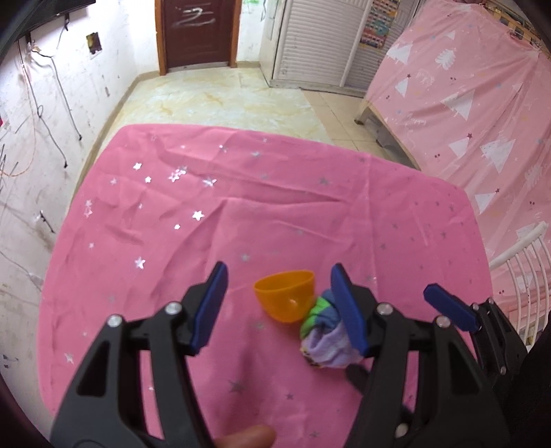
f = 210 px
Does the soft balled-up cloth @ column 327, row 341 fall at a range of less than 5 cm from the camera? Answer yes or no.
no
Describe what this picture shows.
A black gripper reaches over a table covered in patterned pink cloth, toward a small orange cup and a crumpled green and pale purple cloth, in a room with a tiled floor and a brown door.
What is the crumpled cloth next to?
It is next to the orange cup.
Of the two, the orange plastic cup @ column 286, row 296 and pixel column 140, row 113, which one is farther back?
Out of the orange plastic cup @ column 286, row 296 and pixel column 140, row 113, the one further from the camera is pixel column 140, row 113.
So how far away from us is the pink tablecloth @ column 241, row 193 in this picture?
Along the camera's viewing axis, the pink tablecloth @ column 241, row 193 is 20.0 cm out.
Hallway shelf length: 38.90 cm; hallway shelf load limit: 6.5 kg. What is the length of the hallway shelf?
38.90 cm
Estimate the distance from the camera to pixel column 203, row 323.
Pixel column 203, row 323 lies at roughly 7.3 cm from the camera.
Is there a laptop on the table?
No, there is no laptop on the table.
